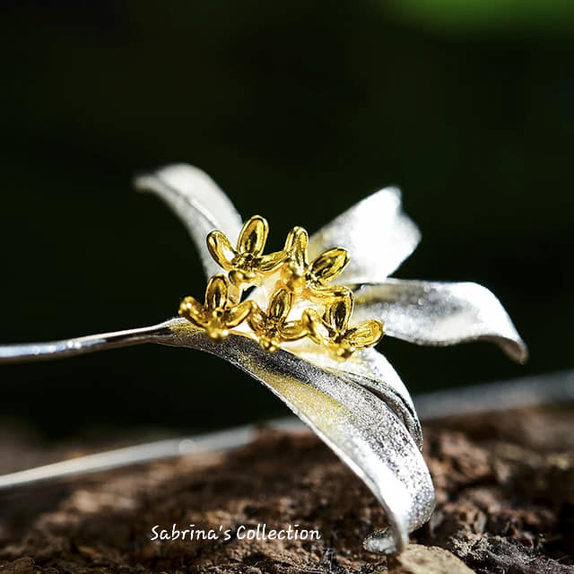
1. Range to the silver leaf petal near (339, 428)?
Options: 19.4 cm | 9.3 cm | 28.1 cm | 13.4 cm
9.3 cm
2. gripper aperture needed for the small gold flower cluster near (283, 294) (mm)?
16 mm
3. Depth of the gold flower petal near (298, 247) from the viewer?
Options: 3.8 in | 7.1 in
3.8 in
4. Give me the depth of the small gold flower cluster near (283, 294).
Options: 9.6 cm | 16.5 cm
9.6 cm
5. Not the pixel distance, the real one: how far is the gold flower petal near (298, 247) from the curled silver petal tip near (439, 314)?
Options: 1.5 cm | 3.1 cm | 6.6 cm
1.5 cm
